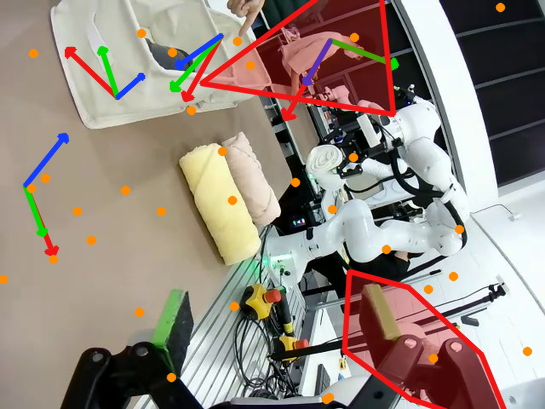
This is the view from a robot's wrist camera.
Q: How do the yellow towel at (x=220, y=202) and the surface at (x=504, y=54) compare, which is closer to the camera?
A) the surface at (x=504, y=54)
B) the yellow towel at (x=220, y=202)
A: B
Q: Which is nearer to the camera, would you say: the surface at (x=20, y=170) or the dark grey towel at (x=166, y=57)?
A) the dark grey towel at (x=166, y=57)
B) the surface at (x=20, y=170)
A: B
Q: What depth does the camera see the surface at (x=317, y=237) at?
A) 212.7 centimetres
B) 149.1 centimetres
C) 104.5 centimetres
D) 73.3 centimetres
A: C
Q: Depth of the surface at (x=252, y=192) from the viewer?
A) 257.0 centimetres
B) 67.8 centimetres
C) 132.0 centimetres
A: B
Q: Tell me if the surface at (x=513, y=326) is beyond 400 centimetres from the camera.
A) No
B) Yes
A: A
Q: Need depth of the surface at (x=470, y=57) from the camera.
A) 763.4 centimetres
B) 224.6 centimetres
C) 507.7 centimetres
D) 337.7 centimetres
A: D
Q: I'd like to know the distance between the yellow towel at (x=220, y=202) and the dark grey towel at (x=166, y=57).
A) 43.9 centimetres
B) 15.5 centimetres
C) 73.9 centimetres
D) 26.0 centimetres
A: D
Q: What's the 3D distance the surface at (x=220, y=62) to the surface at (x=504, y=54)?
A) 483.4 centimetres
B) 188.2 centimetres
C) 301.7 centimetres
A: A
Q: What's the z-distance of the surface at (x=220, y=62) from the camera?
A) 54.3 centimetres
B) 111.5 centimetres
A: A
